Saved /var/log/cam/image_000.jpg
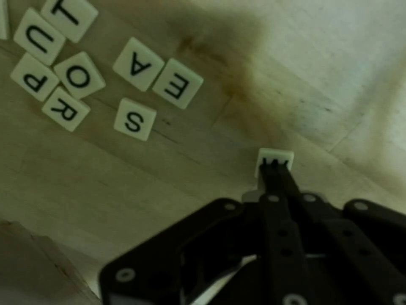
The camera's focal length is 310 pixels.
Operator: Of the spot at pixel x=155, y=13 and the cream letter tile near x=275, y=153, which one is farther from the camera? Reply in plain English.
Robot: The more distant is the cream letter tile near x=275, y=153.
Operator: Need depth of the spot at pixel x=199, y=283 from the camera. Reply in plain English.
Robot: The depth is 0.106 meters.
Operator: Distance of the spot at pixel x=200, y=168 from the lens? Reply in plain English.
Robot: The spot at pixel x=200, y=168 sits about 0.180 meters away.
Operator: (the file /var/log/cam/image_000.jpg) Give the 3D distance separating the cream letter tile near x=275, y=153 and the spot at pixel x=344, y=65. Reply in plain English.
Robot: Approximately 0.055 meters.
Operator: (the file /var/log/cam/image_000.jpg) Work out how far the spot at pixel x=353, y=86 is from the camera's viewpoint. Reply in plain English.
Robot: About 0.145 meters from the camera.
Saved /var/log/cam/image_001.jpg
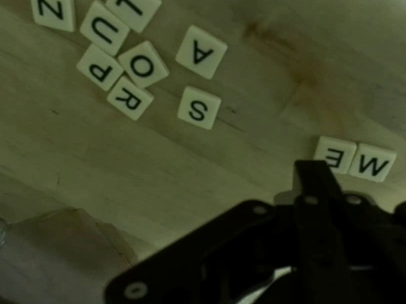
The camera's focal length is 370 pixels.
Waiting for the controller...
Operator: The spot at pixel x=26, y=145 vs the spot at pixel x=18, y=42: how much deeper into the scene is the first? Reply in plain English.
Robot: I'd say 0.044 meters.
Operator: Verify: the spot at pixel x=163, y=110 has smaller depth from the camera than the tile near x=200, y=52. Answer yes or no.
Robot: No.
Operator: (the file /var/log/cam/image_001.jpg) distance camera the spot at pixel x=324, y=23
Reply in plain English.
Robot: Depth: 0.148 meters.
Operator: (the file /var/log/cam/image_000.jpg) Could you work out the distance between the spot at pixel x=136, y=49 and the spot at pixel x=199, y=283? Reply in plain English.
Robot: That's roughly 0.104 meters.
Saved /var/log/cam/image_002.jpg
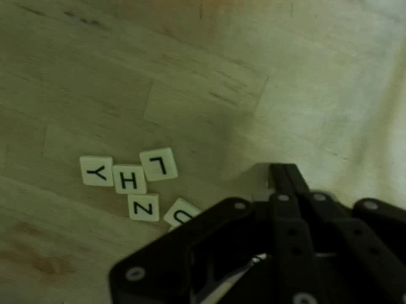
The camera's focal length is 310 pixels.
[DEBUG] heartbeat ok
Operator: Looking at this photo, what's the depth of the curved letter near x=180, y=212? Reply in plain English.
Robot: About 0.193 meters from the camera.
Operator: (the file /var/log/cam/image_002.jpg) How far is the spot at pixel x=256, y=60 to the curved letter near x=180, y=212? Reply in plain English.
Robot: Around 0.101 meters, point to point.
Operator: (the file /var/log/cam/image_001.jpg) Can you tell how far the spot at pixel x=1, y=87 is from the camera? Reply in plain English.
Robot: Approximately 0.215 meters.
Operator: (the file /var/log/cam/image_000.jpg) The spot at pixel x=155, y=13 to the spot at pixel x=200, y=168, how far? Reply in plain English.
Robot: I get 0.084 meters.
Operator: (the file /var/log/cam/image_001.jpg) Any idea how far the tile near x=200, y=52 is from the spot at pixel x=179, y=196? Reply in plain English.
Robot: Somewhere around 0.098 meters.
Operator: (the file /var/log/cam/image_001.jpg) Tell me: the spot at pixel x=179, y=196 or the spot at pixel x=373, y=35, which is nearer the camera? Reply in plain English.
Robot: It's the spot at pixel x=373, y=35.
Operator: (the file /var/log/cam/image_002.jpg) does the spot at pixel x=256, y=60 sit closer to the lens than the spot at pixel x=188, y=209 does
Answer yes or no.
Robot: Yes.
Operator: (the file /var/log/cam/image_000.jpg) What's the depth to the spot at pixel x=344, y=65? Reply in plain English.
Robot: Around 0.140 meters.
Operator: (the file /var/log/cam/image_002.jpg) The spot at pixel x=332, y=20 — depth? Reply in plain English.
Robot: The camera is 0.144 meters from the spot at pixel x=332, y=20.
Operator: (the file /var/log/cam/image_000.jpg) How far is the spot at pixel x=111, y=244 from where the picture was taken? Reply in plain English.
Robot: About 0.223 meters from the camera.
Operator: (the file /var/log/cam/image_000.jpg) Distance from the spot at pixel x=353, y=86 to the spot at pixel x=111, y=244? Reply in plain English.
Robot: Around 0.184 meters, point to point.
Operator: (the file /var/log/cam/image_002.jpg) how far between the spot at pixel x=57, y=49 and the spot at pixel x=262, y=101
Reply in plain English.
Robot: ~0.111 meters
